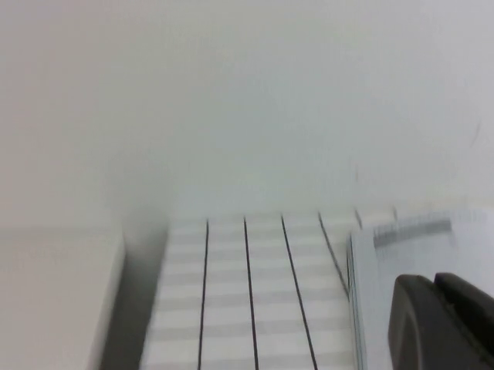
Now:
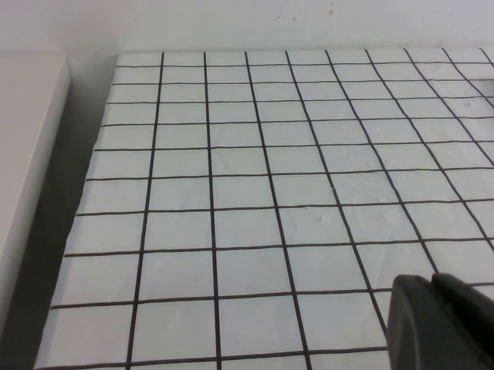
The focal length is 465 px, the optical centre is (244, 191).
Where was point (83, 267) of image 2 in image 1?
out of view
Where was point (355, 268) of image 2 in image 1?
out of view
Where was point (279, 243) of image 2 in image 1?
out of view
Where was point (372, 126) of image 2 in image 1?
hidden
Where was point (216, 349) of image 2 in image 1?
out of view
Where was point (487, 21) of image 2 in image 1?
out of view
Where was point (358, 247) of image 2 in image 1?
out of view
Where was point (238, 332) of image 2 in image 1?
out of view
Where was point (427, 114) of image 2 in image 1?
hidden
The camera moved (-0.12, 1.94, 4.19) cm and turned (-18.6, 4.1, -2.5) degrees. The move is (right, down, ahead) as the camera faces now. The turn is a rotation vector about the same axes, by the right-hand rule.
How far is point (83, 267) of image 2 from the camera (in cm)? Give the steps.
Match in image 1: out of view, so can't triangulate
Estimated depth ~ 32.1 cm
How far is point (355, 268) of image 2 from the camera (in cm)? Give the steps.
Match in image 1: out of view, so can't triangulate
Estimated depth ~ 32.8 cm
